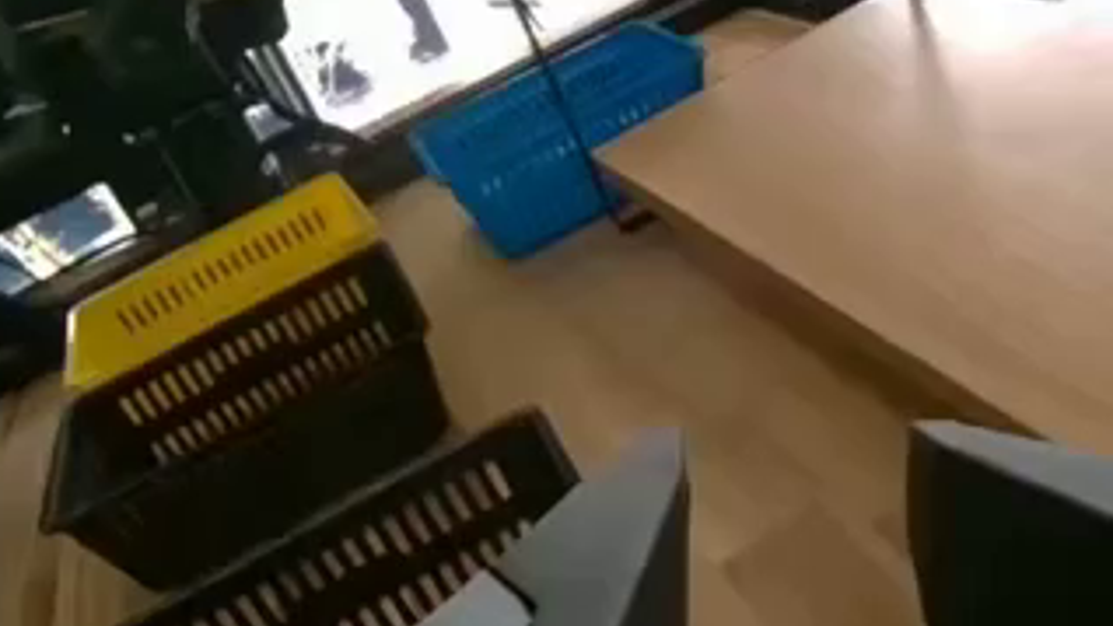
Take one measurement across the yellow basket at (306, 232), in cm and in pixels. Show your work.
Physical size ≈ 14.8 cm
Edges: (68, 355), (359, 203)
Apparent size = sqrt((359 - 68)^2 + (355 - 203)^2) = 328 px
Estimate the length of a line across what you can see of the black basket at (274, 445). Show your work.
Physical size ≈ 14.4 cm
Edges: (60, 530), (422, 340)
Apparent size = sqrt((422 - 60)^2 + (530 - 340)^2) = 409 px
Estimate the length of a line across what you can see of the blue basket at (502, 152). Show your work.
Physical size ≈ 14.6 cm
Edges: (459, 199), (703, 69)
Apparent size = sqrt((703 - 459)^2 + (199 - 69)^2) = 276 px
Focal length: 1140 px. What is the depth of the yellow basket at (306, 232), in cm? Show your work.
Distance = focal length * physical size / apparent size = 1140 * 14.8 / 328 = 51.4 cm
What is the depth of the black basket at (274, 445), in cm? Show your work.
Distance = focal length * physical size / apparent size = 1140 * 14.4 / 409 = 40.1 cm
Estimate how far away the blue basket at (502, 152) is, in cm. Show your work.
Distance = focal length * physical size / apparent size = 1140 * 14.6 / 276 = 60.3 cm
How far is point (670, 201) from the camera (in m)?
0.48
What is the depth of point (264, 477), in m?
0.43
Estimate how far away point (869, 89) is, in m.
0.51
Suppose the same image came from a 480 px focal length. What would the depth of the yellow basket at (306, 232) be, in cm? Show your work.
Distance = focal length * physical size / apparent size = 480 * 14.8 / 328 = 21.7 cm
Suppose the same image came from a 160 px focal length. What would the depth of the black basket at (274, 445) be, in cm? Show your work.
Distance = focal length * physical size / apparent size = 160 * 14.4 / 409 = 5.6 cm
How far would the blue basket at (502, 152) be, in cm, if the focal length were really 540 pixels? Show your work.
Distance = focal length * physical size / apparent size = 540 * 14.6 / 276 = 28.6 cm
